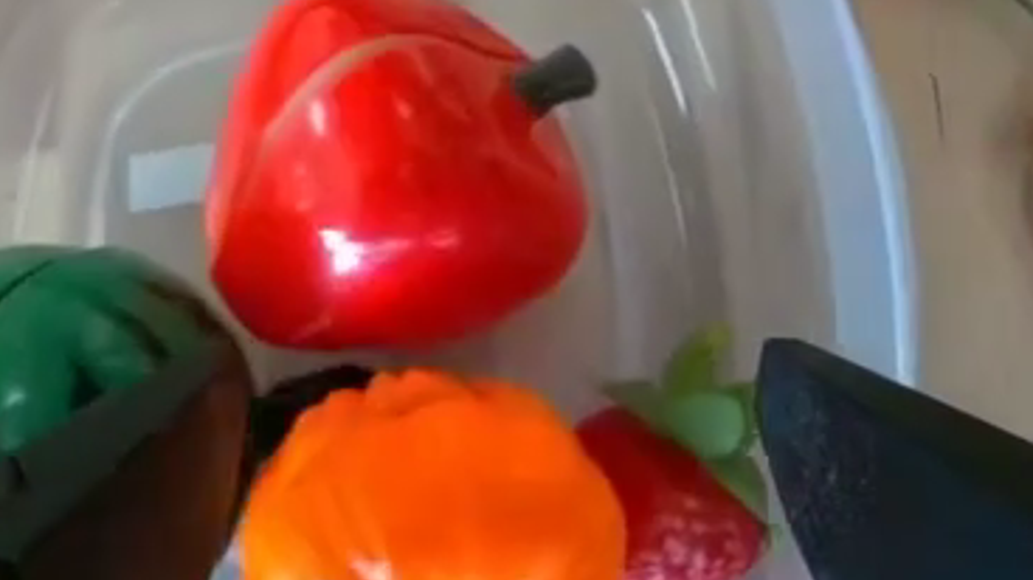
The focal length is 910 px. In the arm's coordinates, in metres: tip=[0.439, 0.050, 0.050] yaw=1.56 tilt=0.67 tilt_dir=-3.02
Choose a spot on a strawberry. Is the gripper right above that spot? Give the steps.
Strawberry: pixel (685, 505)
Going straight down, the gripper lands at: (522, 388)
Error right in the picture ≈ 0.022 m
Error up in the picture ≈ -0.014 m
Picture right, in the arm's axes = (cos(yaw), sin(yaw)) = (cos(1.56), sin(1.56)) = (0.011, 1.000)
Picture up, in the arm's axes = (-sin(yaw), cos(yaw)) = (-1.000, 0.011)
Move = error right * picture right + error up * picture up = 0.022 * (0.011, 1.000) + (-0.014) * (-1.000, 0.011) = (0.014, 0.022) m
Target = tip + move = (0.439, 0.050) + (0.014, 0.022) = (0.453, 0.072) m
Length of the move = sqrt(0.014^2 + 0.022^2) = 0.026 m
Lined up (within 0.02 m)? 0.026 >= 0.02, so no
